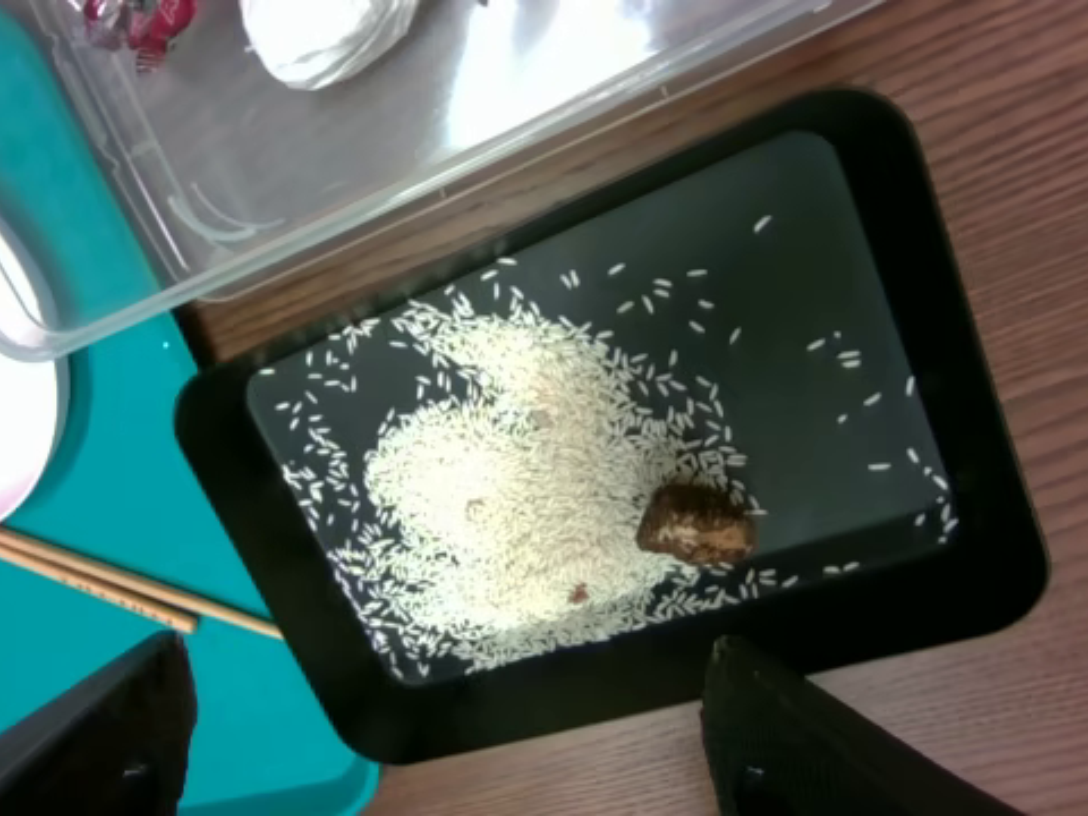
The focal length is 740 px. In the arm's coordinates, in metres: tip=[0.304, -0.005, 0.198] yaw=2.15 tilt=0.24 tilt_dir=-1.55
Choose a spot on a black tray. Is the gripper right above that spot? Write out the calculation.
Black tray: pixel (941, 592)
Spot straight below the gripper: (554, 342)
Gap right in the image ≈ 0.146 m
Gap up in the image ≈ -0.082 m
Image right, in the arm's axes = (cos(yaw), sin(yaw)) = (cos(2.15), sin(2.15)) = (-0.547, 0.837)
Image up, in the arm's axes = (-sin(yaw), cos(yaw)) = (-0.837, -0.547)
Move = gap right × image right + gap up × image up = 0.146 × (-0.547, 0.837) + (-0.082) × (-0.837, -0.547) = (-0.011, 0.167) m
New position = tip + move = (0.304, -0.005) + (-0.011, 0.167) = (0.293, 0.162) m
Distance to move = √((-0.011)² + 0.167²) = 0.167 m
Lined up (within 0.02 m)? 0.167 ≥ 0.02, so no
